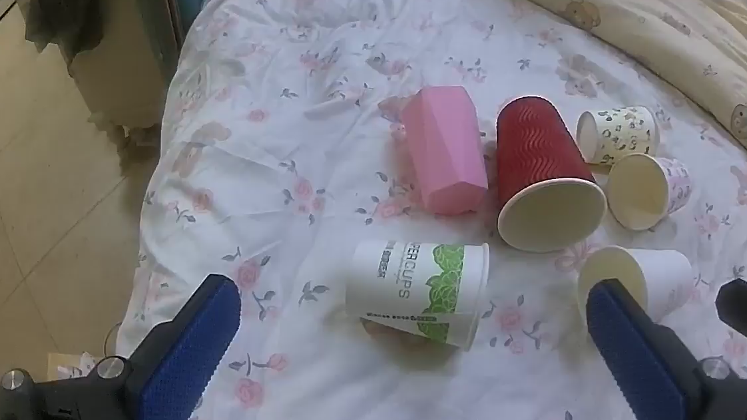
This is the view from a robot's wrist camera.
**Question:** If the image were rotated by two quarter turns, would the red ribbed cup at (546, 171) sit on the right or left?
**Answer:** left

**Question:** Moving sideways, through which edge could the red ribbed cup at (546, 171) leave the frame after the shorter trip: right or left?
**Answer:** right

